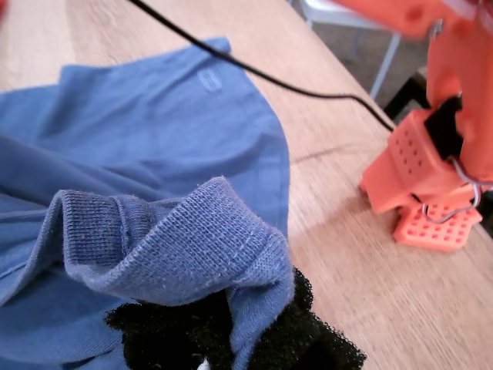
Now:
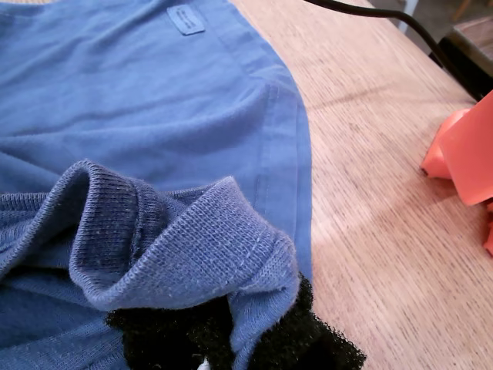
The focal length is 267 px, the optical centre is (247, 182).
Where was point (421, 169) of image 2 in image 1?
[359, 187]
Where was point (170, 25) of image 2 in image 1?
[199, 84]
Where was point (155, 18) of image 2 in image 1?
[189, 79]
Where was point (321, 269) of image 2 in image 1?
[290, 244]
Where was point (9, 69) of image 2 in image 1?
[95, 115]
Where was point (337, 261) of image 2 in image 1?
[299, 240]
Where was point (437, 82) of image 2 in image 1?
[379, 128]
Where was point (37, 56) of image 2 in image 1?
[113, 106]
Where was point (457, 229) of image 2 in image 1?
[376, 224]
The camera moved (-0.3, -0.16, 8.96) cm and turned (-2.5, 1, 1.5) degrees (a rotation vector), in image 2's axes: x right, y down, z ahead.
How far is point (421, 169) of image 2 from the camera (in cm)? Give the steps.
Same point in image 1: (359, 187)
Lens distortion: small
With the camera's turn undone = (359, 187) rotated by (2.5, -1, -1.5) degrees = (354, 173)
Disparity in x = 354 − 421 = -67 px
Pixels from centre = 354 − 247 = 107 px
Depth = (focal length × move right − pixels from centre × move ahead) ÷ disparity = (267 × (-0.3) − 107 × 8.96) ÷ (-67) = (-80.1 − 958.72) ÷ (-67) = -1038.82 ÷ (-67) = 15.5 cm
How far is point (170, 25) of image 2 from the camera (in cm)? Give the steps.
Same point in image 1: (199, 84)
Lens distortion: small
With the camera's turn undone = (199, 84) rotated by (2.5, -1, -1.5) degrees = (191, 72)
Disparity in y = 72 − 25 = 47 px
Pixels from centre = 72 − 182 = -110 px
Depth = (focal length × move down − pixels from centre × move ahead) ÷ disparity = (267 × (-0.16) − (-110) × 8.96) ÷ 47 = (-42.72 − (-985.6)) ÷ 47 = 942.88 ÷ 47 = 20.1 cm
